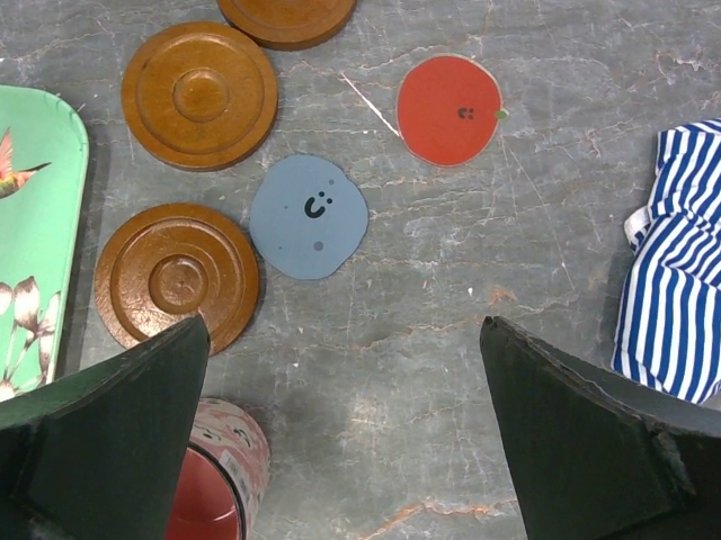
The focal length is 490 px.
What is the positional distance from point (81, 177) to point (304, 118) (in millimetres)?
158

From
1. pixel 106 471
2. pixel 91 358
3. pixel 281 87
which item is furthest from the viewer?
pixel 281 87

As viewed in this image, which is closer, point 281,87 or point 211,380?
point 211,380

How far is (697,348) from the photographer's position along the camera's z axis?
0.314 meters

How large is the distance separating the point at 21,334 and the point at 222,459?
0.197m

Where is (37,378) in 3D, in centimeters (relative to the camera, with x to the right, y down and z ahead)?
(-21.4, 7.2, 31.5)

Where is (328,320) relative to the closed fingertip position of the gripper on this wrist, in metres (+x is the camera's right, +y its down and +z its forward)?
(-0.017, 0.018, 0.191)

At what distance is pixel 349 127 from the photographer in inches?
14.10

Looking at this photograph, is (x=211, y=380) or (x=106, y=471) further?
(x=211, y=380)

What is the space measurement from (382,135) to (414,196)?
0.051 meters

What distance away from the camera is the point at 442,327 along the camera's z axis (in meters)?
0.346

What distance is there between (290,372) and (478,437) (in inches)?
5.43

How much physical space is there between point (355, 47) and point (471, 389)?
0.872 ft

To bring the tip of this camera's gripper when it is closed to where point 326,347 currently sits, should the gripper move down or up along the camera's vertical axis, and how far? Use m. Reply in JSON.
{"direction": "down", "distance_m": 0.036}

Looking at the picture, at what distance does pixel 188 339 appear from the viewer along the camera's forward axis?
5.13 inches

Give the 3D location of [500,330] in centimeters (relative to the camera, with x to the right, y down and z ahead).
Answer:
(3.8, 1.6, 13.4)

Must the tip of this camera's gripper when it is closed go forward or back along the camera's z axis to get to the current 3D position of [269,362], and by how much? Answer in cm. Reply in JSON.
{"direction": "forward", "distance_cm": 18.4}

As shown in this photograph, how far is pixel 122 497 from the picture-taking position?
0.305ft

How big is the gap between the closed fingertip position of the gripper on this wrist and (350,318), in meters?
0.193

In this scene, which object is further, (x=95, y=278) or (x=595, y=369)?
(x=95, y=278)

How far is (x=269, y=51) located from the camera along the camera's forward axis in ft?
1.182

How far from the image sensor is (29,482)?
0.216 feet

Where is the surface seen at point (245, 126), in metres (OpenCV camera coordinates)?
(-0.082, -0.101, 0.342)

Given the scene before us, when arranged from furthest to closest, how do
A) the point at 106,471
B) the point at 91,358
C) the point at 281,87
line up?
1. the point at 281,87
2. the point at 91,358
3. the point at 106,471

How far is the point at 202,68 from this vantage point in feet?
1.137

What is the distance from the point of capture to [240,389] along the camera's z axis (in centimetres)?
32.9

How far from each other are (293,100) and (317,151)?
4.2 centimetres
